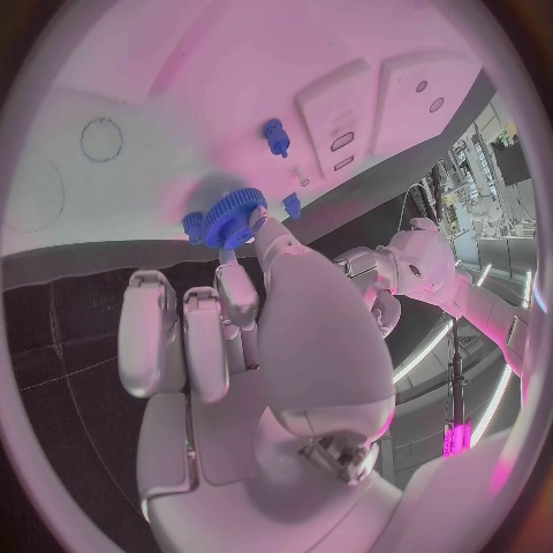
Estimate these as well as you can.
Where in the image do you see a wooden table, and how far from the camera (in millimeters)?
I don't see the wooden table anywhere in the frame.
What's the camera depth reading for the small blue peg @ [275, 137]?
I'd estimate 86 millimetres.
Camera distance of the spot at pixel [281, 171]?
142 millimetres, roughly.
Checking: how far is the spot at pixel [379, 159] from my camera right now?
It's roughly 170 millimetres from the lens.
